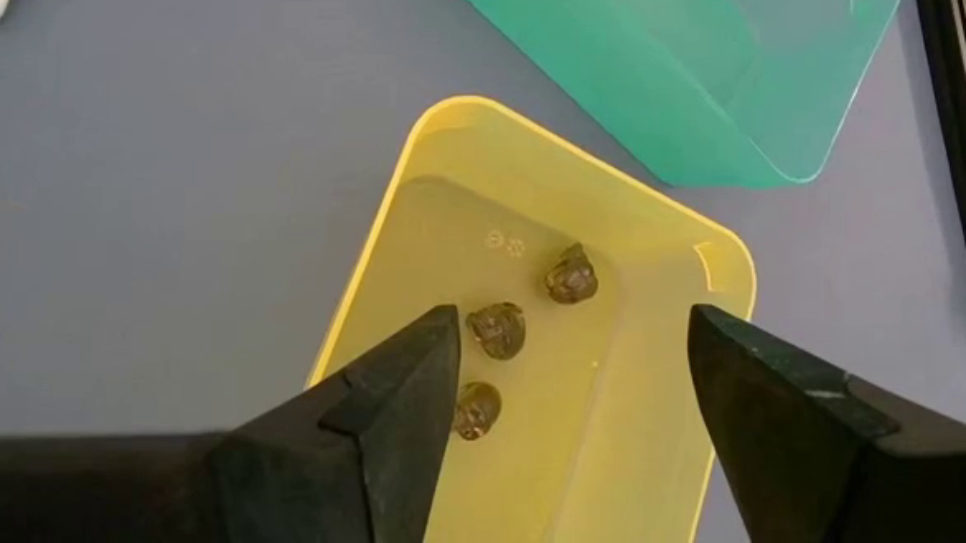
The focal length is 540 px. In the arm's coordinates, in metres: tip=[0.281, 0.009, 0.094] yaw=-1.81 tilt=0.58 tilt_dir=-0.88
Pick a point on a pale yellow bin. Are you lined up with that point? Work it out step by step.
Pale yellow bin: at (584, 471)
Going straight down, the gripper lands at: (453, 319)
Error right in the image: about 0.053 m
Error up in the image: about -0.061 m
Image right, in the arm's axes = (cos(yaw), sin(yaw)) = (cos(-1.81), sin(-1.81)) = (-0.237, -0.972)
Image up, in the arm's axes = (-sin(yaw), cos(yaw)) = (0.972, -0.237)
Move = error right * image right + error up * image up = 0.053 * (-0.237, -0.972) + (-0.061) * (0.972, -0.237) = (-0.072, -0.037) m
New position = tip + move = (0.281, 0.009) + (-0.072, -0.037) = (0.209, -0.028) m
Distance to move = sqrt((-0.072)^2 + (-0.037)^2) = 0.081 m
Lined up (within 0.02 m)? 0.081 >= 0.02, so no
